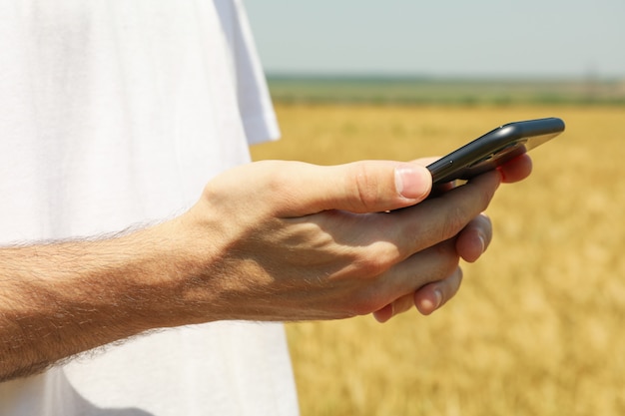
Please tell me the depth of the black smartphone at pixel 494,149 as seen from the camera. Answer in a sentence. By my estimate, the black smartphone at pixel 494,149 is 52.8 cm from the camera.
